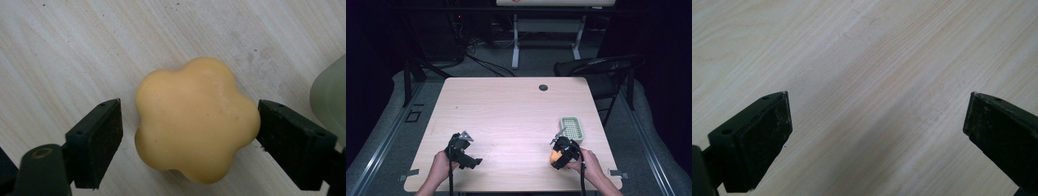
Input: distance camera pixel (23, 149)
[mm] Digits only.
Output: 120
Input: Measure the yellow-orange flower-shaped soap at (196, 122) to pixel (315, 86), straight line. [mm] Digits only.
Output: 90
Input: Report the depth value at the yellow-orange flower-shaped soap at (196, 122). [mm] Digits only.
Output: 75
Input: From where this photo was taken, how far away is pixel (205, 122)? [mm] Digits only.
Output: 75
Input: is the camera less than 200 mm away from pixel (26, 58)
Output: Yes
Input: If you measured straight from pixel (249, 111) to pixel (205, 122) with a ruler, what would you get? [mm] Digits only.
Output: 22
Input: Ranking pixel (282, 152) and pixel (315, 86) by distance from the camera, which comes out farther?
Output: pixel (315, 86)
